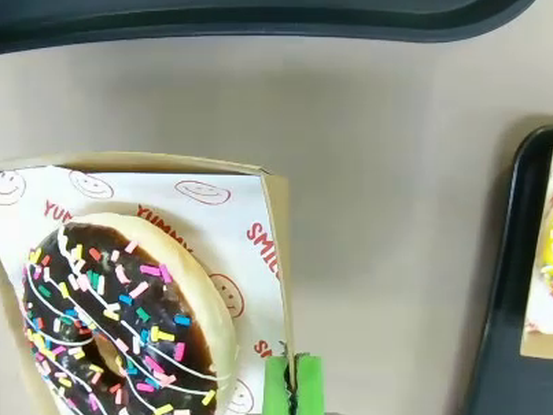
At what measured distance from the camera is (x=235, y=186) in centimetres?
13.2

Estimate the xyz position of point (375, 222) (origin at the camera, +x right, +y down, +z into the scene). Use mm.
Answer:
(66, 10, 330)

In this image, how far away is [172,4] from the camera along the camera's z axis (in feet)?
1.011

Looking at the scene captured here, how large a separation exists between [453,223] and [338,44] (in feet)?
0.456

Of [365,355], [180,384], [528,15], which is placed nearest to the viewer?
[180,384]

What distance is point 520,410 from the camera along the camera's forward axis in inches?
13.43

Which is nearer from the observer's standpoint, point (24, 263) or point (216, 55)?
point (24, 263)

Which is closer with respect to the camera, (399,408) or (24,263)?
(24,263)

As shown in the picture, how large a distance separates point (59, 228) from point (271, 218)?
2.55 inches

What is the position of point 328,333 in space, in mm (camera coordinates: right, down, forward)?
(38, 92, 355)

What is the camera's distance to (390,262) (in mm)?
334

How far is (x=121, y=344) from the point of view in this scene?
0.460ft

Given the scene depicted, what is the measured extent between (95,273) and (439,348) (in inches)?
10.96

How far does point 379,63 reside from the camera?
12.10 inches

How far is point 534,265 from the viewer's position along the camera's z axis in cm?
28.3

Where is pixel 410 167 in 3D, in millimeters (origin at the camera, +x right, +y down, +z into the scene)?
(88, -27, 319)

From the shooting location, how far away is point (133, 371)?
144 millimetres

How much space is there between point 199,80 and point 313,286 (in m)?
0.163

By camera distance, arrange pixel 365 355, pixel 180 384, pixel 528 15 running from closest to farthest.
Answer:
pixel 180 384, pixel 528 15, pixel 365 355

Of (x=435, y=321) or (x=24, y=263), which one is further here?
(x=435, y=321)

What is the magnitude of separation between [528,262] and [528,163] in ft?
0.219

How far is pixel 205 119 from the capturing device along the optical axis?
333 millimetres

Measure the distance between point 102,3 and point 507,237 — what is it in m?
0.315
